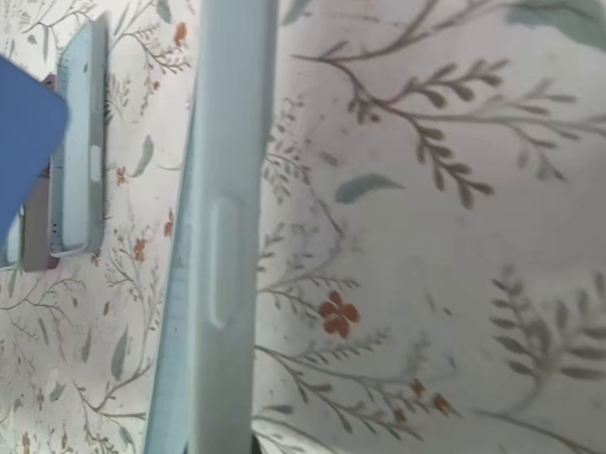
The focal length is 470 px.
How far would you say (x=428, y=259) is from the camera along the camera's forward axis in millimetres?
140

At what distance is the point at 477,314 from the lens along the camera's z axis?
0.13m

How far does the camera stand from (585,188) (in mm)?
117

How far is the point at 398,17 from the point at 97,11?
10.10 inches

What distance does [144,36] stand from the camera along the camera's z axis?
0.854ft

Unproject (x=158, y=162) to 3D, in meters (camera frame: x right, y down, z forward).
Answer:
(-0.078, -0.033, 0.241)

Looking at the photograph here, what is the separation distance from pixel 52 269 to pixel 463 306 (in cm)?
31.0

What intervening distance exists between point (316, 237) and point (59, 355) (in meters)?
0.25

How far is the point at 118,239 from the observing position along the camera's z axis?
0.873 ft

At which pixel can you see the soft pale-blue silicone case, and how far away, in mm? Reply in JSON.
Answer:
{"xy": [230, 191], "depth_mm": 69}

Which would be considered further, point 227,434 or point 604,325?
point 604,325

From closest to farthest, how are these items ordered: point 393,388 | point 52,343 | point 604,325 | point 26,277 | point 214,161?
point 214,161 → point 604,325 → point 393,388 → point 52,343 → point 26,277

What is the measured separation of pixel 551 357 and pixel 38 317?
1.165 feet

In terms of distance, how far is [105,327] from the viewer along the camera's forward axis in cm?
27.1

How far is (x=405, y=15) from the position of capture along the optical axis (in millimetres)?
149

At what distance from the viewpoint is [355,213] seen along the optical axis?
0.515 feet

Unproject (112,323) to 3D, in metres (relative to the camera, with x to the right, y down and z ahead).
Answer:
(-0.113, 0.052, 0.264)

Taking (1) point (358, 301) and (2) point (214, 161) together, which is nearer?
(2) point (214, 161)
